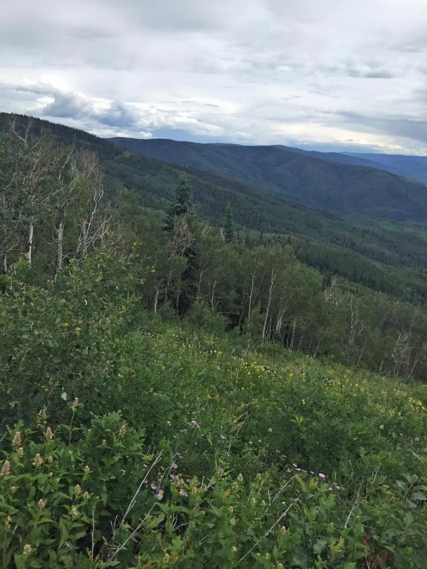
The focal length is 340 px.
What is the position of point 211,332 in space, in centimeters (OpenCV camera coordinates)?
(-9, 253, 1795)

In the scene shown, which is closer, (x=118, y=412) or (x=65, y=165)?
(x=118, y=412)

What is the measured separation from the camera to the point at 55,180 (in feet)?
73.3

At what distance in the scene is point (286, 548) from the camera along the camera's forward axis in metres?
2.64

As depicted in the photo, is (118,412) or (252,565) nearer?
(252,565)

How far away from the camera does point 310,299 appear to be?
146 feet

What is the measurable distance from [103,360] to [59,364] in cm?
52

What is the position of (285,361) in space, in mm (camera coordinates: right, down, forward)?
(2954, 3164, 14070)

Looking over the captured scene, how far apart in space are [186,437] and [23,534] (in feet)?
6.26

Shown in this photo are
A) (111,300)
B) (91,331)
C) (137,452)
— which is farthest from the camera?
(111,300)

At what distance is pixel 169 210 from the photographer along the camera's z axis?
3562 centimetres

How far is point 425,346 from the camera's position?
71000mm

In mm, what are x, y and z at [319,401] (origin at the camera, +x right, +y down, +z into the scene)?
(1699, 1878, 5512)

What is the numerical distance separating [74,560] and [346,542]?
2123 millimetres

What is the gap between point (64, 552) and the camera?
2.25 m

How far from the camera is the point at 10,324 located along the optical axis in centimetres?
358

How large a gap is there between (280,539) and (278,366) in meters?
8.21

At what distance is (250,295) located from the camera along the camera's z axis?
41219mm

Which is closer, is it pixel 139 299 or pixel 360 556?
pixel 360 556

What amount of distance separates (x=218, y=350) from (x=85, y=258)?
809 cm

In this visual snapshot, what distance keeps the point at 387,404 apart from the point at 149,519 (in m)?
9.09

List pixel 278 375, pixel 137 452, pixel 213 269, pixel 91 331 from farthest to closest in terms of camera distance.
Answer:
1. pixel 213 269
2. pixel 278 375
3. pixel 91 331
4. pixel 137 452

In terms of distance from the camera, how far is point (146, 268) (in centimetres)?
484
